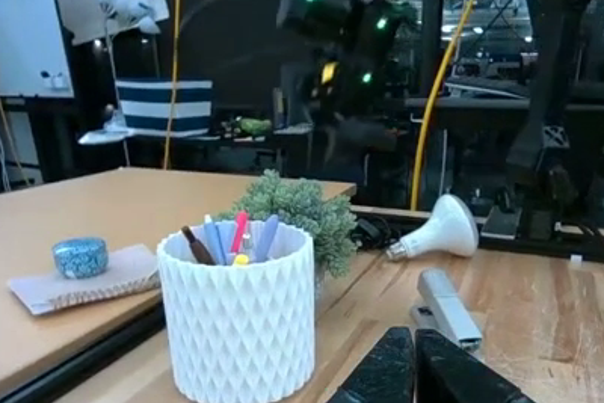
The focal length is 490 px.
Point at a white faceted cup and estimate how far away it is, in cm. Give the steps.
Location: (239, 308)
Edges: (168, 324), (313, 311)
Size in pixels = sqrt((313 - 168)**2 + (324 - 311)**2) = 146 px
Real size ~ 10.9 cm
Depth = focal length * real size / size in pixels = 490 * 10.9 / 146 = 36.6 cm
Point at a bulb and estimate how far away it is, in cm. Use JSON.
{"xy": [447, 233], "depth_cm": 67.7}
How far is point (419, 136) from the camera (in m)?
1.126
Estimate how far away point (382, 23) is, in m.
0.529
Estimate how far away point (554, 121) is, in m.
0.661
